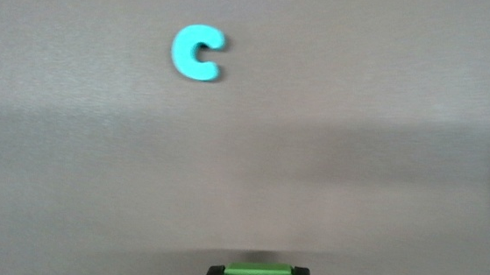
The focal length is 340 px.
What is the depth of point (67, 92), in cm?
16.4
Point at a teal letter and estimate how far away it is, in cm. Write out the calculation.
Pixel: (194, 37)
Opposite edges: (191, 78), (202, 24)
Apparent span = √((202 − 191)² + (78 − 24)²) = 55 px
Actual span ≈ 2.5 cm
Depth = focal length × actual span / apparent span = 340 × 2.5 / 55 = 15.5 cm
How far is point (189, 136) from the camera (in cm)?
16.8
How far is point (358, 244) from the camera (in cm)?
17.9
